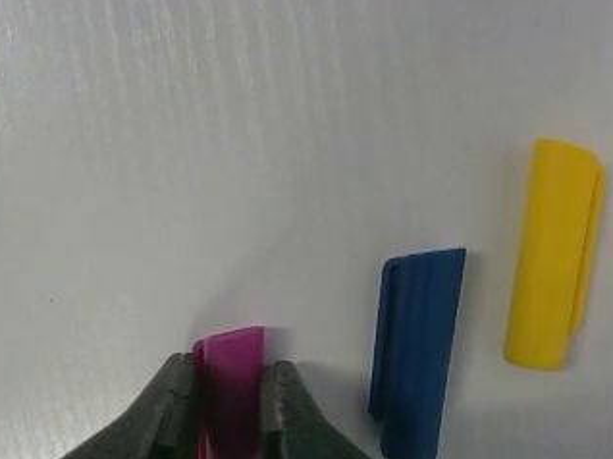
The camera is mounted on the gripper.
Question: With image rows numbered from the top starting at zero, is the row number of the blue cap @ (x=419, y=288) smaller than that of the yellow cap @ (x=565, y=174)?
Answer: no

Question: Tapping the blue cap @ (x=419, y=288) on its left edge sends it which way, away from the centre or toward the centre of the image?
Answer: away from the centre

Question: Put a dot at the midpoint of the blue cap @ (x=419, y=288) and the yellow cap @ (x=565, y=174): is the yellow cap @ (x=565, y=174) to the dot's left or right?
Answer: right

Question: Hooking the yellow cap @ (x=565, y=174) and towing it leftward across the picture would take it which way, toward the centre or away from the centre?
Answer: toward the centre

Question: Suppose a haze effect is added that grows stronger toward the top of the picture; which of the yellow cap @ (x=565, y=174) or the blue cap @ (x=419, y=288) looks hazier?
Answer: the yellow cap

